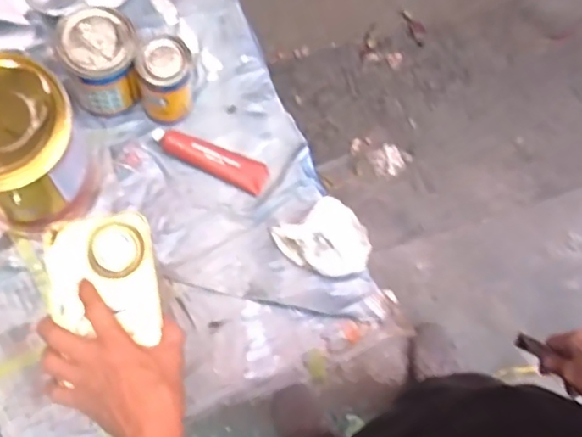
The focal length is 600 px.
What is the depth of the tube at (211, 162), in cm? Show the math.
Opposite edges: (155, 129), (267, 183)
Real span ≈ 18.0 cm
Span in the image = √((267 - 155)² + (183 - 129)²) = 124 px
Distance from the camera = focal length × real span / span in the image = 600 × 18.0 / 124 = 87.1 cm
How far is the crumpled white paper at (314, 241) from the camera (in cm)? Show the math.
Opposite edges: (288, 259), (358, 218)
Real span ≈ 11.2 cm
Span in the image = √((358 - 288)² + (259 - 218)²) = 81 px
Distance from the camera = focal length × real span / span in the image = 600 × 11.2 / 81 = 83.0 cm
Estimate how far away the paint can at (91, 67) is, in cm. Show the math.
Opposite edges: (97, 6), (98, 115)
Real span ≈ 15.1 cm
Span in the image = √((98 - 97)² + (115 - 6)²) = 109 px
Distance from the camera = focal length × real span / span in the image = 600 × 15.1 / 109 = 83.1 cm
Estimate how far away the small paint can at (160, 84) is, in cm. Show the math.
Opposite edges: (158, 34), (173, 123)
Real span ≈ 12.5 cm
Span in the image = √((173 - 158)² + (123 - 34)²) = 90 px
Distance from the camera = focal length × real span / span in the image = 600 × 12.5 / 90 = 83.3 cm
